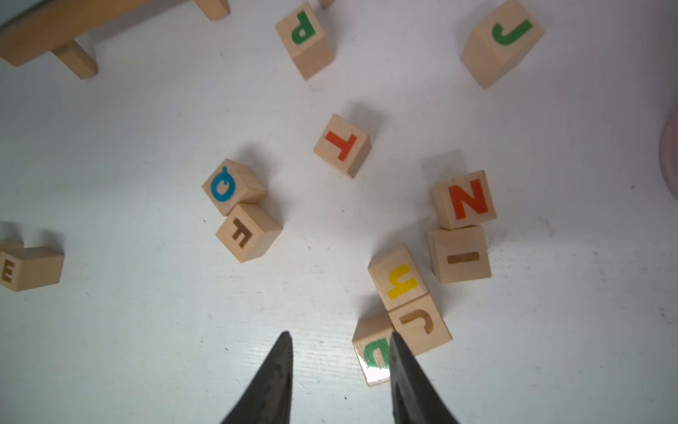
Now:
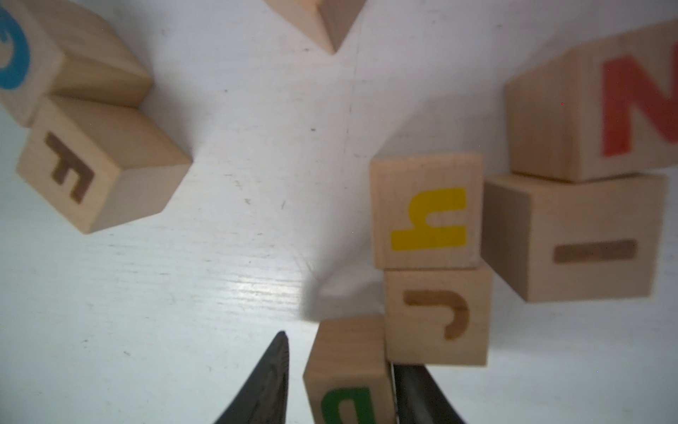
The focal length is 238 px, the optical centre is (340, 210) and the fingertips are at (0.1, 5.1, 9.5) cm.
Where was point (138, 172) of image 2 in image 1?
[267, 233]
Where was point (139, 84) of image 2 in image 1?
[263, 194]
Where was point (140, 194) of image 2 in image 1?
[263, 244]
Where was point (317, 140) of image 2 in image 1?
[345, 216]
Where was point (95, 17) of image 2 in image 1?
[248, 167]
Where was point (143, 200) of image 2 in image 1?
[262, 247]
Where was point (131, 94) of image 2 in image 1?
[258, 198]
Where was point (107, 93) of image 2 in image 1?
[252, 199]
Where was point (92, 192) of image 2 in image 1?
[249, 242]
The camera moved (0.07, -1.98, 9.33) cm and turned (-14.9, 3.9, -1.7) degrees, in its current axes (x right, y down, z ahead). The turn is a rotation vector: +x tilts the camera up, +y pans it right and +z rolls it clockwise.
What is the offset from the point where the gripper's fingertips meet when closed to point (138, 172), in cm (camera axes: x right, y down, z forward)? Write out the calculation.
In image 1: (267, 233)
Lens distortion: small
Without the rotation = (267, 233) rotated by (14.9, -3.9, 1.7) degrees = (248, 168)
Shift in x = 248 - 138 = 110 px
Pixels from centre = 248 - 340 = -92 px
Depth = (focal length * move right - pixels from centre * move ahead) / shift = (238 * 0.07 - (-92) * 9.33) / 110 = (16.66 - (-858.36)) / 110 = 875.02 / 110 = 8.0 cm
Right of the camera = (x - centre x) * depth / focal length = (138 - 340) * 8.0 / 238 = -6.8 cm
Down from the camera = (y - centre y) * depth / focal length = (172 - 210) * 8.0 / 238 = -1.3 cm
Offset = (right, down, depth) - fingertips = (-6.8, -1.3, 8.0) - (0.1, 5.1, 9.5) = (-6.9, -6.4, -1.5) cm
Between the fingers? no
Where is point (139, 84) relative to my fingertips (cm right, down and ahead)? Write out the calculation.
In image 1: (263, 194)
Lens distortion: small
Without the rotation = (263, 194) rotated by (14.9, -3.9, 1.7) degrees = (241, 125)
Shift in x = 241 - 139 = 102 px
Pixels from centre = 241 - 340 = -99 px
Depth = (focal length * move right - pixels from centre * move ahead) / shift = (238 * 0.07 - (-99) * 9.33) / 102 = (16.66 - (-923.67)) / 102 = 940.33 / 102 = 9.2 cm
Right of the camera ≈ -7.8 cm
Down from the camera ≈ -4.6 cm
Offset = (right, down, depth) - fingertips = (-7.8, -4.6, 9.2) - (0.1, 5.1, 9.5) = (-7.9, -9.7, -0.3) cm
Between the fingers? no
